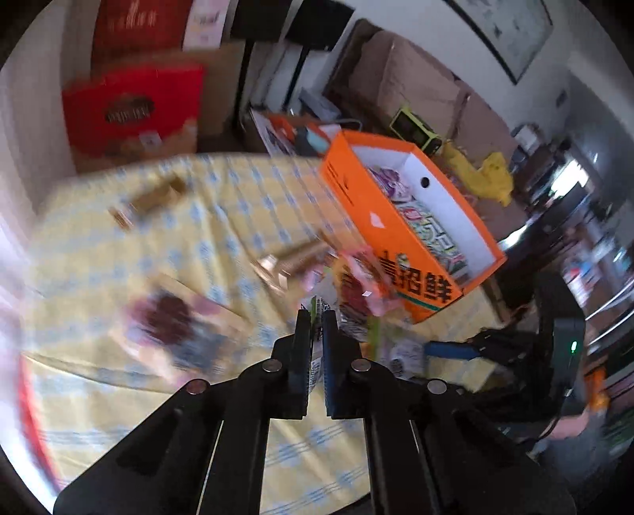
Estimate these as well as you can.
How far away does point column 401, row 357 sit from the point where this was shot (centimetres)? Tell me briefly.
The z-distance from the camera to point column 401, row 357 is 19.5cm.
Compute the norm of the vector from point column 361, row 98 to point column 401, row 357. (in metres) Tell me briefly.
The distance from point column 361, row 98 to point column 401, row 357 is 0.946m.
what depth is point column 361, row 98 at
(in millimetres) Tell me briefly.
The z-distance from the camera to point column 361, row 98 is 811mm.
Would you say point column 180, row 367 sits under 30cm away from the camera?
yes
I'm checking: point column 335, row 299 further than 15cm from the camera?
yes
